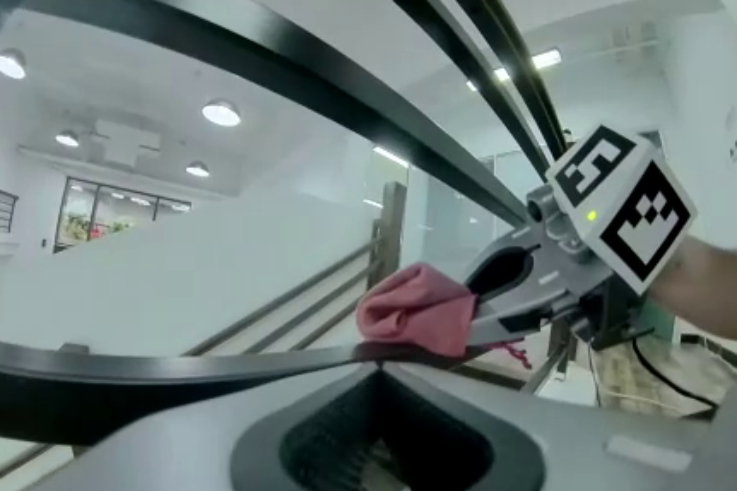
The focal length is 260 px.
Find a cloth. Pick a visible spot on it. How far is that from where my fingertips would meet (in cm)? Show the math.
Where the fingertips would meet: at (397, 361), depth ≈ 11.0 cm
Cloth: at (414, 308), depth ≈ 18.4 cm
Ahead = object depth - fingertip depth = 18.4 - 11.0 = 7.4 cm
Right of the fingertips ≈ 1.8 cm
Down from the fingertips ≈ -0.5 cm
Total distance = √(ahead² + right² + down²) = √(7.4² + 1.8² + (-0.5)²) = 7.6 cm
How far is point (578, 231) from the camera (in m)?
0.117
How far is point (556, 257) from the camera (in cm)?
15.7
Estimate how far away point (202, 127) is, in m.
4.353
